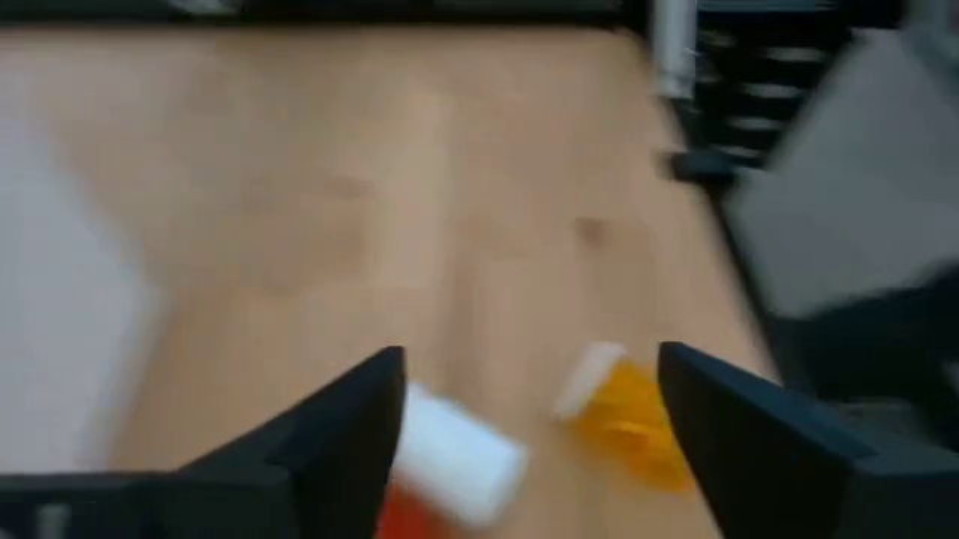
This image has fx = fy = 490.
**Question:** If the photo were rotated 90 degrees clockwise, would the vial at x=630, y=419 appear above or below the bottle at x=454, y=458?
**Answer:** below

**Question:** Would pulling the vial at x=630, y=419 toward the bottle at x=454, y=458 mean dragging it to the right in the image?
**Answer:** no

